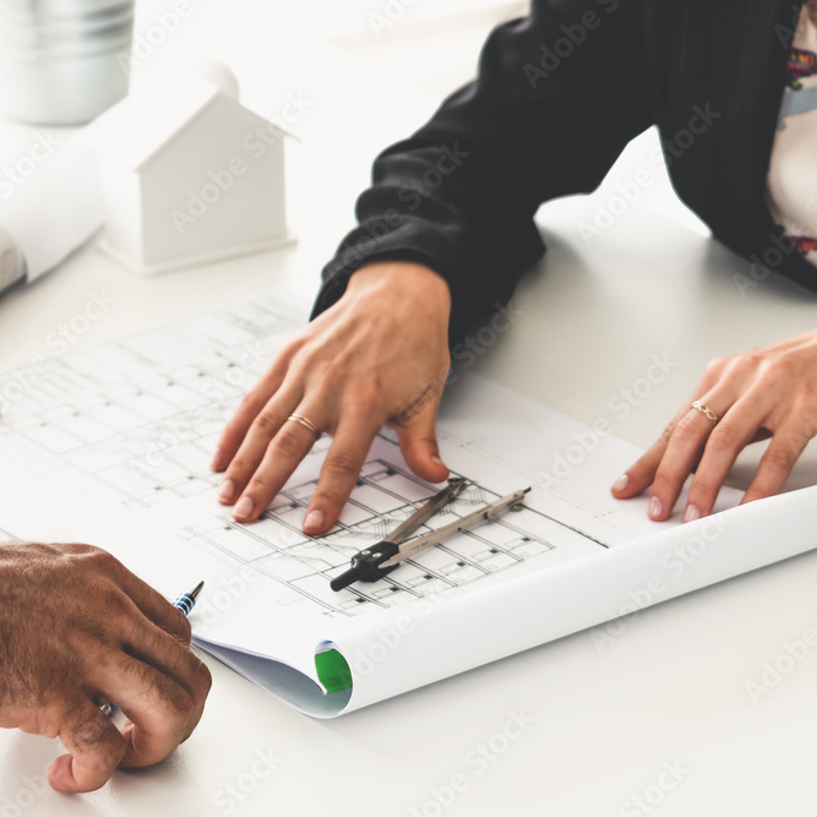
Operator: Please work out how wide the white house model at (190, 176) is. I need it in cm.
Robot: 14.4 centimeters
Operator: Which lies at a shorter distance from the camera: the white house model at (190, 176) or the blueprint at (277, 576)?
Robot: the blueprint
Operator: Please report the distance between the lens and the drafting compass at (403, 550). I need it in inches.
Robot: 40.8 inches
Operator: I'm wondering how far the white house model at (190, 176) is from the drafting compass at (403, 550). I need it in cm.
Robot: 47.1 centimeters
